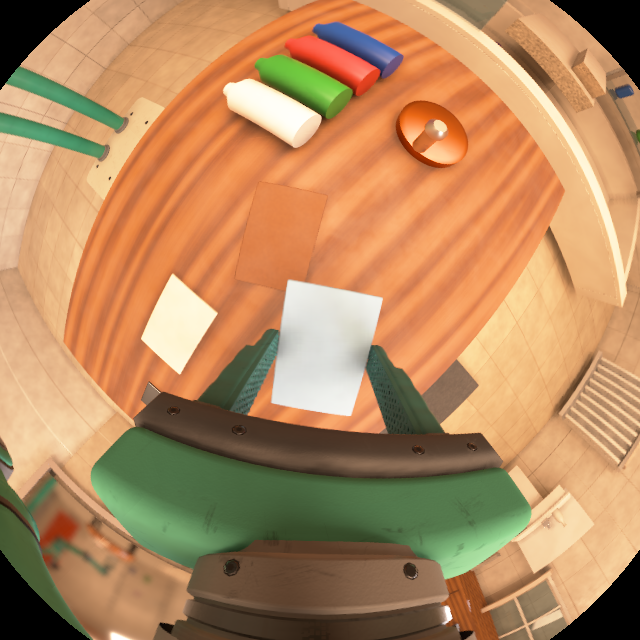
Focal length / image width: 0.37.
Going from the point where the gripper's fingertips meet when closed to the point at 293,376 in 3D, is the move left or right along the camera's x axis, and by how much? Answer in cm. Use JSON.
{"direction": "left", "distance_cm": 2.7}

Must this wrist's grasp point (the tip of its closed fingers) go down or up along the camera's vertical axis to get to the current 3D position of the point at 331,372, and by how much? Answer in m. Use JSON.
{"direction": "down", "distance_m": 0.020}

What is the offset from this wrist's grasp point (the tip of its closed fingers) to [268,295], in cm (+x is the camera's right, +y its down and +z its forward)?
(-6.9, -5.8, 8.9)

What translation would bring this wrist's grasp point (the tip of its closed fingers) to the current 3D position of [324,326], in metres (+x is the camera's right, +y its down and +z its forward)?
(0.001, -0.021, -0.009)

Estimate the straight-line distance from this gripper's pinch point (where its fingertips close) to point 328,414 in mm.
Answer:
183

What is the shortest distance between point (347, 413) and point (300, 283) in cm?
13.2

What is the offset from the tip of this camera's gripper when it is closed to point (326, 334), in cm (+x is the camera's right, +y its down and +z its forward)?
(0.2, -1.4, -0.7)

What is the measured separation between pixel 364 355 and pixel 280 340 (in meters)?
0.074

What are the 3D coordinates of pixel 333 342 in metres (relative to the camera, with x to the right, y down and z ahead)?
(0.011, 0.019, 0.201)

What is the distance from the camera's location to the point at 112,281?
283 millimetres

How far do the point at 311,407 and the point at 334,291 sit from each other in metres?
0.113

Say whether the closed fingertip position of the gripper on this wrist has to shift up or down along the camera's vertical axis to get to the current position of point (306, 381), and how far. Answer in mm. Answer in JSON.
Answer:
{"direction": "down", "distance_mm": 30}

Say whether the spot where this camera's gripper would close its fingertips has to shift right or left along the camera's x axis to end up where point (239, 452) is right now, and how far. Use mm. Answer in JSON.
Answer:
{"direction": "left", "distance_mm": 25}

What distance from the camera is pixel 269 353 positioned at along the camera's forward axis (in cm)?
17.0

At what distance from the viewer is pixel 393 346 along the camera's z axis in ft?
1.038

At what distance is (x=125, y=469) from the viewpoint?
3.6cm

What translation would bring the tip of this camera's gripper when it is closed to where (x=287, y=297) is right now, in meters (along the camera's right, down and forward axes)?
(-0.030, -0.045, -0.014)

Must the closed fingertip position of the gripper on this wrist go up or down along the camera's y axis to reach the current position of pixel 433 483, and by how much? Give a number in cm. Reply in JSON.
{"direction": "down", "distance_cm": 2.0}

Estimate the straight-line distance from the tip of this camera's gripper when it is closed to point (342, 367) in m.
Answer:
0.023

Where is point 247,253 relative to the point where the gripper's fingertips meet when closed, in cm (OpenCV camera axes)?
(-9.3, -10.9, 7.1)
